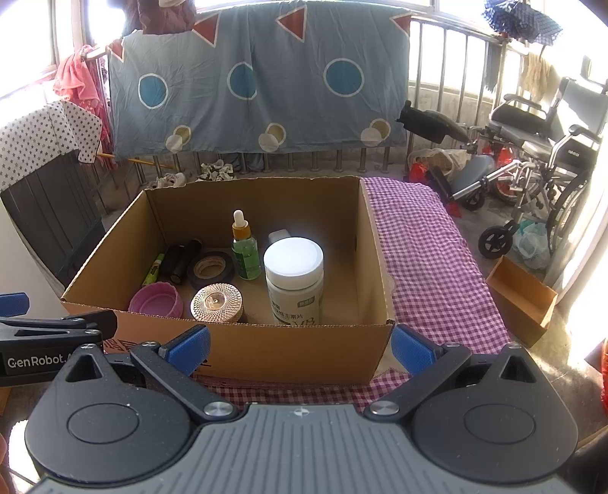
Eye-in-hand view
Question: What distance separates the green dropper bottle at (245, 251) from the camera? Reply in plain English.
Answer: The depth of the green dropper bottle at (245, 251) is 33.2cm.

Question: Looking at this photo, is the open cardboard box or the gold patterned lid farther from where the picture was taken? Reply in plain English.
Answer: Comparing the open cardboard box with the gold patterned lid, the object at greater depth is the gold patterned lid.

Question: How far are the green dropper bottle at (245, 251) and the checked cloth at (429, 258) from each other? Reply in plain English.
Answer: The segment joining the green dropper bottle at (245, 251) and the checked cloth has a length of 25.0cm.

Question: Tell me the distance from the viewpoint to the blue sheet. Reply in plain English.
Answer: The depth of the blue sheet is 123.5cm.

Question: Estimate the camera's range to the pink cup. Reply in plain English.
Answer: The camera depth at the pink cup is 33.6cm.

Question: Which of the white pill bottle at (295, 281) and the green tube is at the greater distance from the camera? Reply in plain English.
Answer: Comparing how far the white pill bottle at (295, 281) and the green tube are from the camera, the farther is the green tube.

